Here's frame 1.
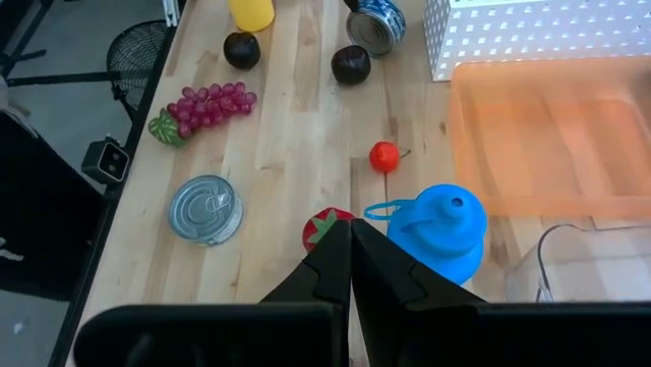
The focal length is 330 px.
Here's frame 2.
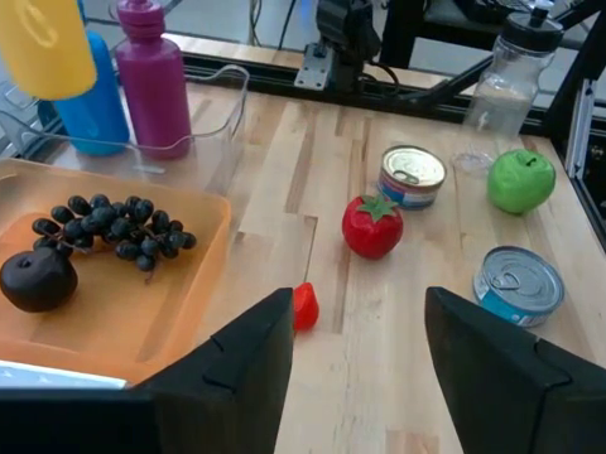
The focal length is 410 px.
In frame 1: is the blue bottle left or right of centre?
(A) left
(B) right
B
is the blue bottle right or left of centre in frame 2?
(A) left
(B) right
A
